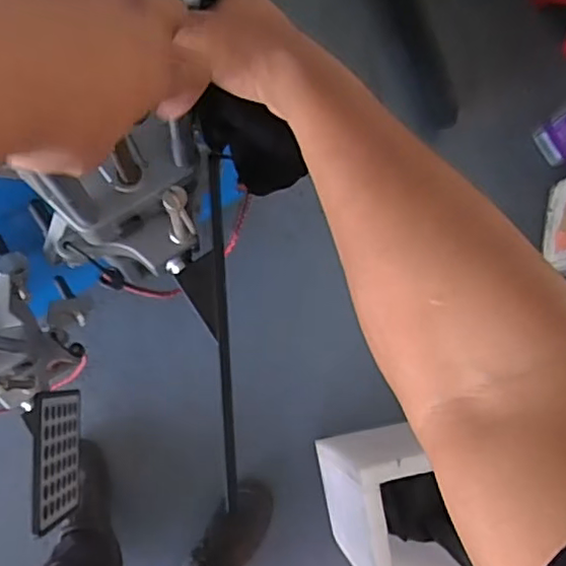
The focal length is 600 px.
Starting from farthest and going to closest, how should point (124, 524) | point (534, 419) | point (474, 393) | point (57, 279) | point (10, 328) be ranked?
point (124, 524) → point (57, 279) → point (10, 328) → point (474, 393) → point (534, 419)

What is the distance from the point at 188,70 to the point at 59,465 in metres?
0.646

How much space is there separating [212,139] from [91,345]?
857 mm

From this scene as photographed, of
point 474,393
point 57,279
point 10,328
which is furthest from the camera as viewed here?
point 57,279

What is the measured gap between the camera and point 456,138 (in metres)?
1.425

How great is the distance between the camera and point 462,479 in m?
0.232

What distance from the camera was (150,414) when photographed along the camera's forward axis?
47.43 inches

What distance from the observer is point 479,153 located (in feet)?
4.769

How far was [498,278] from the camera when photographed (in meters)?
0.258

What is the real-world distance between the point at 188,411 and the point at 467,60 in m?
0.976

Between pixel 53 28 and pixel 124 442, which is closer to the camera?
pixel 53 28

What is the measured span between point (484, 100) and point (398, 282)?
126.9 centimetres

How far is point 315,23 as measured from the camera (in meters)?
1.463

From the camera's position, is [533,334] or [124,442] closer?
[533,334]

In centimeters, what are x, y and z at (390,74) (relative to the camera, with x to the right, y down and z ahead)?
(23.7, -46.0, 140.7)

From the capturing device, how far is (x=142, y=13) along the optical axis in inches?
10.18

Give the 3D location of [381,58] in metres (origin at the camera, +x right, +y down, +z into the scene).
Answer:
(0.220, -0.498, 1.413)

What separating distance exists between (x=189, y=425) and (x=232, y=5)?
0.935 meters

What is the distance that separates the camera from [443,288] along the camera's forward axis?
10.59 inches

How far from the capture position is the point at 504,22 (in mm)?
1451

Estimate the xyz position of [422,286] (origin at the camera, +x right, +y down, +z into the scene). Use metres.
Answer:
(0.063, 0.002, 0.276)

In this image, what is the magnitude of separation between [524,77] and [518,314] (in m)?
1.328

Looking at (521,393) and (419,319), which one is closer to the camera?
(521,393)
